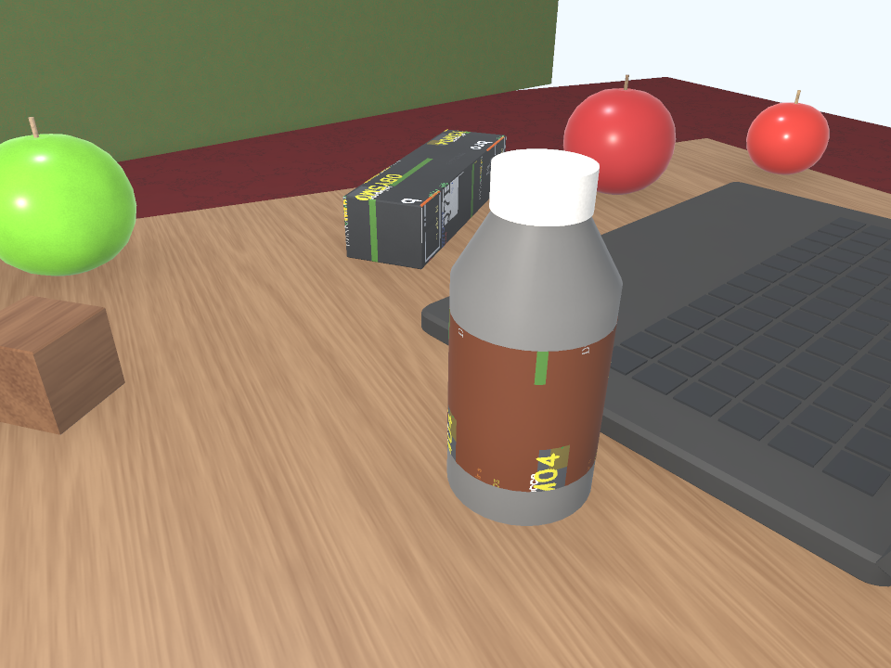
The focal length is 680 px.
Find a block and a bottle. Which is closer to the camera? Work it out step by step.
Block: pixel (55, 363), depth ≈ 25.4 cm
Bottle: pixel (531, 342), depth ≈ 19.0 cm
Compare the depths: 19.0 < 25.4
Closer: bottle
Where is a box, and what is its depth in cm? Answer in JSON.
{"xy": [420, 199], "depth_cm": 38.8}
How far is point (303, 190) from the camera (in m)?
3.157
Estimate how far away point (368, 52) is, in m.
4.304
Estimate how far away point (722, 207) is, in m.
0.463
